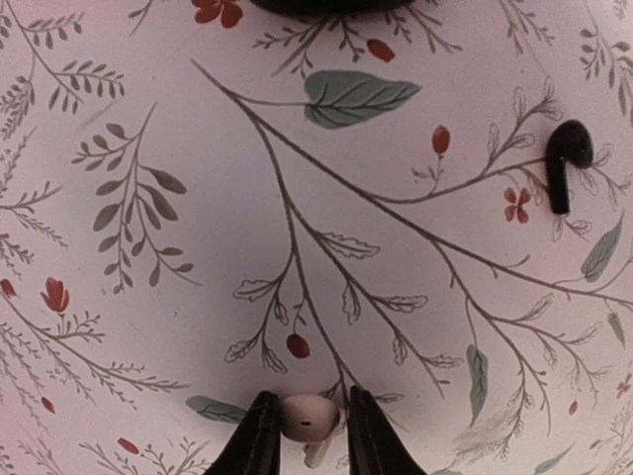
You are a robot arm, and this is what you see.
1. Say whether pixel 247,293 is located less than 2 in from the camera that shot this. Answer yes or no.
no
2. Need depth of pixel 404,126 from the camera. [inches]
About 3.5 in.
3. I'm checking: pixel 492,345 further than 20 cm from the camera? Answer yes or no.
no
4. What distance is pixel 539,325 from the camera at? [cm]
9.8 cm, roughly.
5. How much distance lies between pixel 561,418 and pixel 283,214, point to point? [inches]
Looks like 5.8 in.
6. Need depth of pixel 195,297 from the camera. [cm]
Depth: 9.0 cm.
